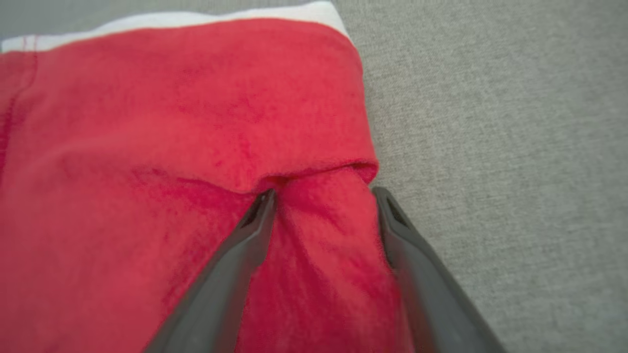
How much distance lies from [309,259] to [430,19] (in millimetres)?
137

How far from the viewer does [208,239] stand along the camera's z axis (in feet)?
0.316

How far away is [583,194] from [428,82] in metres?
0.076

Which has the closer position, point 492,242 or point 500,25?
point 492,242

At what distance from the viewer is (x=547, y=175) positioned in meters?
0.093

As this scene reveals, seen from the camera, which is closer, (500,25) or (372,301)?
(372,301)

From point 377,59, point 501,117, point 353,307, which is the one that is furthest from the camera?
point 377,59

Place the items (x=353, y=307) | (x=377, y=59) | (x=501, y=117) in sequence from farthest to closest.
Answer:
(x=377, y=59) > (x=501, y=117) > (x=353, y=307)

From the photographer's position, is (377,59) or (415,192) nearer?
(415,192)

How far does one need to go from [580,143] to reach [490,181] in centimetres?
4.2

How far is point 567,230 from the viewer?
0.281 feet

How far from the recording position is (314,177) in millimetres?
92

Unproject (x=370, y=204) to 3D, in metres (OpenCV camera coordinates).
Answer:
(0.021, 0.011, 0.090)

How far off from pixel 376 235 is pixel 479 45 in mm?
109

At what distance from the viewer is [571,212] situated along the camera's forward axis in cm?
8.7

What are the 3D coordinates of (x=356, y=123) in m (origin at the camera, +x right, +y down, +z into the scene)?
(0.017, -0.020, 0.093)

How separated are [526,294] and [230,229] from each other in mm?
111

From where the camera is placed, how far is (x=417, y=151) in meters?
0.104

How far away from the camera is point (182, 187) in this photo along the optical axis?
9.9cm

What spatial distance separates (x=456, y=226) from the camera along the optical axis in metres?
0.092

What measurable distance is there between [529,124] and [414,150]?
0.050m

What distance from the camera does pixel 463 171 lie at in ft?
0.323

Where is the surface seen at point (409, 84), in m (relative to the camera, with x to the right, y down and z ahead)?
(0.046, -0.044, 0.116)
